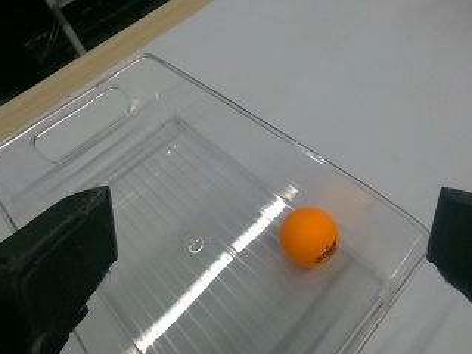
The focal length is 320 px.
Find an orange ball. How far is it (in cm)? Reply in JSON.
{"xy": [309, 230], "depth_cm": 20.7}
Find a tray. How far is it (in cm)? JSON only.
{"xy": [202, 291], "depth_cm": 23.7}
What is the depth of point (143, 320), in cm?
23.1
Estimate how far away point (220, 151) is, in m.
0.307
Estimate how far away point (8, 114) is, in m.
0.402
